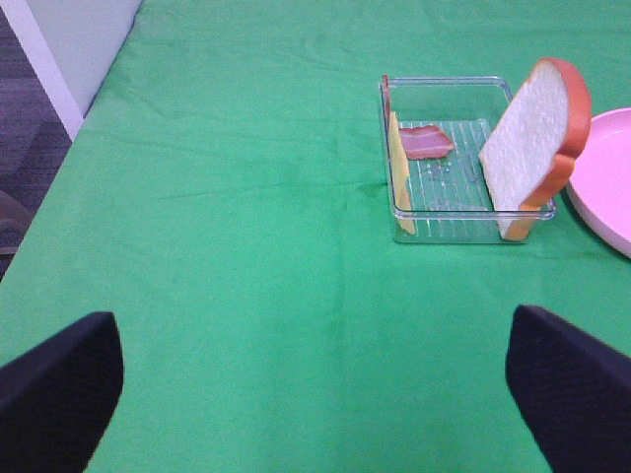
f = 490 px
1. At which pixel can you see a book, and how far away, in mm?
can't see any book
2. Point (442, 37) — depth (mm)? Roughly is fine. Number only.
659
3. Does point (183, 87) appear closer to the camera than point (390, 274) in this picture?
no
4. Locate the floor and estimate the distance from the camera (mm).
(39, 118), 1567 millimeters
